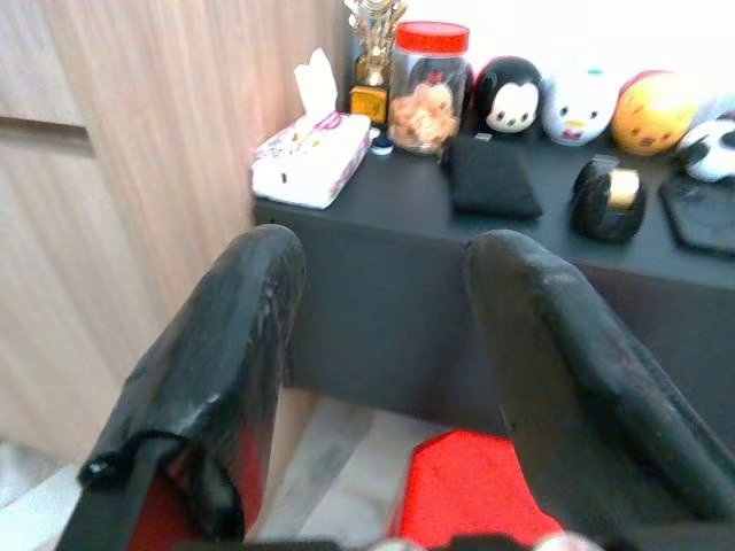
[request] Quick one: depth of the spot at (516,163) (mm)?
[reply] 600
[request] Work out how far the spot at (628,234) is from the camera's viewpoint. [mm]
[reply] 505
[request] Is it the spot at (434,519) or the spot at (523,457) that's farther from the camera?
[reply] spot at (434,519)
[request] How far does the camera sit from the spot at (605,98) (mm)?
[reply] 670
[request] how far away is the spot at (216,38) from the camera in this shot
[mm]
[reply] 444
